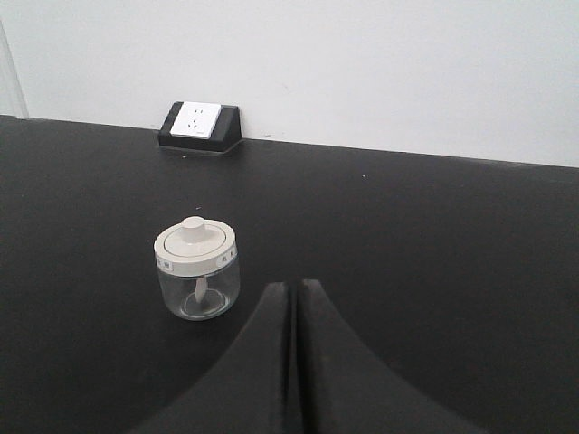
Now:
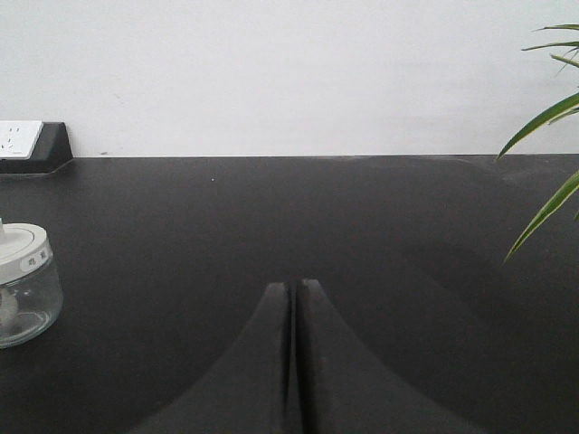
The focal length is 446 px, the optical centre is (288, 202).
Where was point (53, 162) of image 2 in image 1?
[227, 142]
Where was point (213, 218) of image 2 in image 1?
[364, 220]
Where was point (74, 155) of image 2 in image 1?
[243, 136]
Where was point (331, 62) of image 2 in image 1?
[508, 63]
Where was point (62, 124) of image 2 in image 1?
[237, 108]
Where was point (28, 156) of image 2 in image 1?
[208, 136]
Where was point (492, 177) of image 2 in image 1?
out of view
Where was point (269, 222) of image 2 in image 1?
[418, 233]
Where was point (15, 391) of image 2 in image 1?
[205, 361]
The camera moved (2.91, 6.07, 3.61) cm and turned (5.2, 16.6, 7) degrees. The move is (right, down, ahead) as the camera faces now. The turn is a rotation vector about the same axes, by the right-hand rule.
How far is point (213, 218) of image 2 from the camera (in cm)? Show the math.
In image 1: (364, 220)
Lens distortion: small
With the camera's turn undone = (364, 220) rotated by (-5.2, -16.6, -7) degrees = (238, 259)
Shift in y = 259 - 218 = 41 px
Pixels from centre = 259 - 202 = 57 px
Depth = (focal length · move down - pixels from centre · move ahead) / shift = (446 · 6.07 - 57 · 3.61) / 41 = (2707.22 - 205.77) / 41 = 2501.45 / 41 = 61.0 cm
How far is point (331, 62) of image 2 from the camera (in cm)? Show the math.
In image 1: (508, 63)
Lens distortion: small
With the camera's turn undone = (508, 63) rotated by (-5.2, -16.6, -7) degrees = (347, 101)
Shift in y = 101 - 62 = 39 px
Pixels from centre = 101 - 202 = -101 px
Depth = (focal length · move down - pixels from centre · move ahead) / shift = (446 · 6.07 - (-101) · 3.61) / 39 = (2707.22 - (-364.61)) / 39 = 3071.83 / 39 = 78.8 cm
